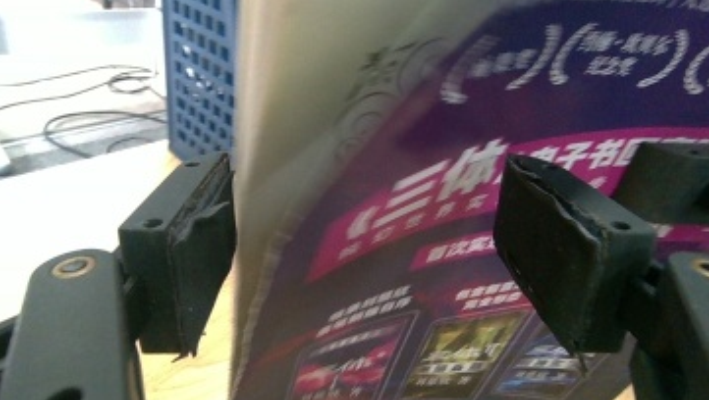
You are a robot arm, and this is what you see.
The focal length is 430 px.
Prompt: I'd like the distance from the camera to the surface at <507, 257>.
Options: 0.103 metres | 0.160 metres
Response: 0.103 metres

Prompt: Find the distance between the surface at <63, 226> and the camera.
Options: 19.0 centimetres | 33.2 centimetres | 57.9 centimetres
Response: 33.2 centimetres

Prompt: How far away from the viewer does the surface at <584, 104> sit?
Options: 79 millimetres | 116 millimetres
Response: 116 millimetres

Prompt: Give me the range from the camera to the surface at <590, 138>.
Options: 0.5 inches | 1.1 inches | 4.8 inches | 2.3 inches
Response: 4.8 inches

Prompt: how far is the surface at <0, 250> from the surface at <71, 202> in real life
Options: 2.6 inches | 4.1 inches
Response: 2.6 inches

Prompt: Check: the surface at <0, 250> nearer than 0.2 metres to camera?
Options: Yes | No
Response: No

